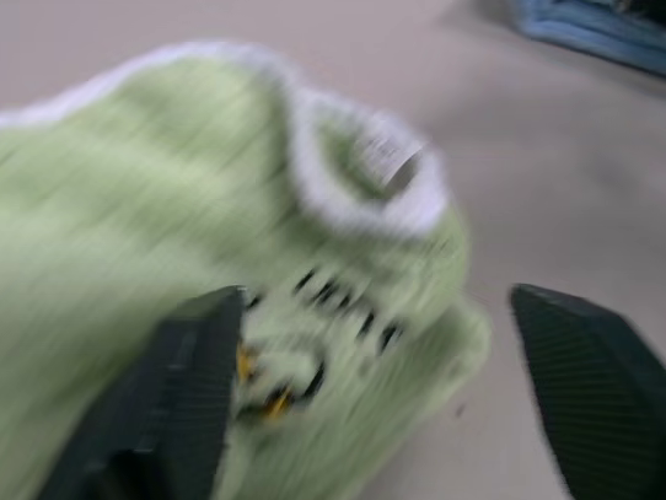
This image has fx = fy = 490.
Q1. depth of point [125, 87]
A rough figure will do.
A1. 14 cm

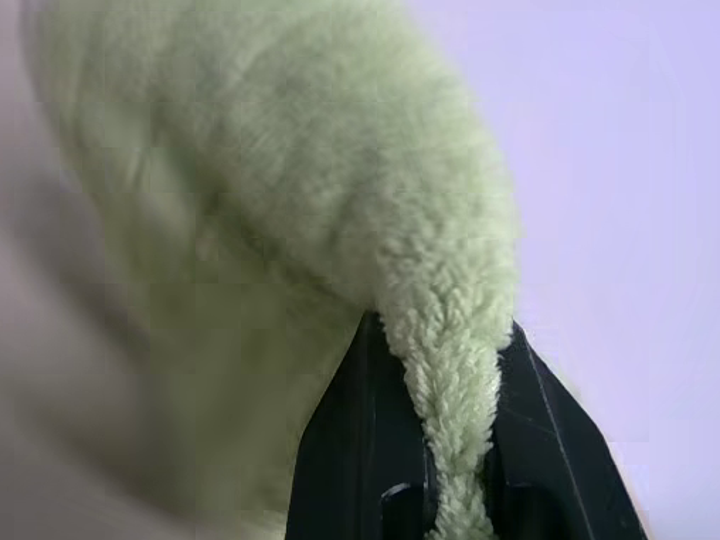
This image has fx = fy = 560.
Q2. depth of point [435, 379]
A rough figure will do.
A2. 6 cm

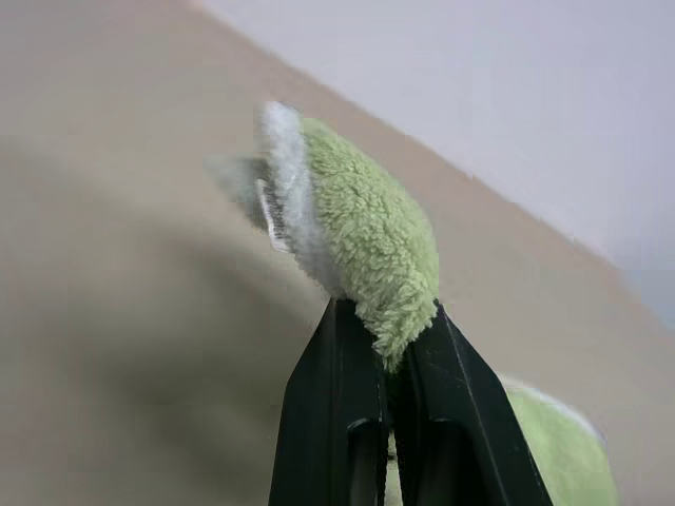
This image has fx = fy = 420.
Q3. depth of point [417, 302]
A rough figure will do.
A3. 7 cm

